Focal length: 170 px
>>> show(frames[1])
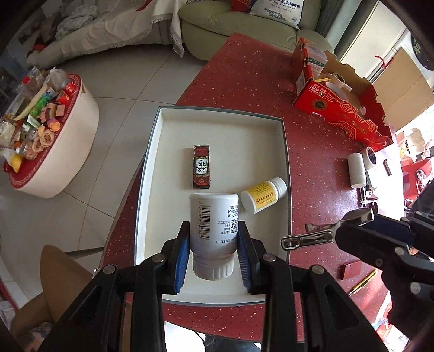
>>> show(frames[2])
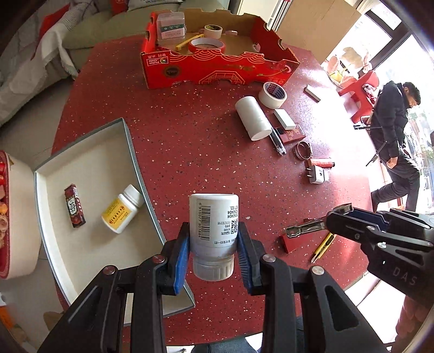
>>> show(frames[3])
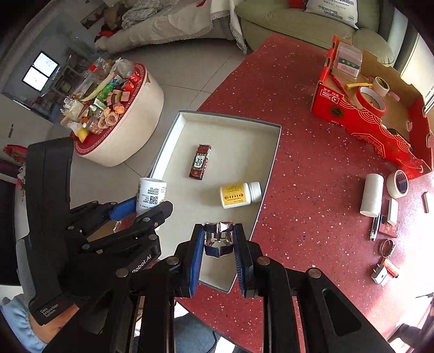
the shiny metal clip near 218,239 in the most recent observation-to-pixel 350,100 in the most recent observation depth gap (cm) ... 13.4
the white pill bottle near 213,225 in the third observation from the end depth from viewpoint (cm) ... 9.5
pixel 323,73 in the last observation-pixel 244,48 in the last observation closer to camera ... pixel 323,73 in the last observation
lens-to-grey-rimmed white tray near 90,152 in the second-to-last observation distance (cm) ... 22.1
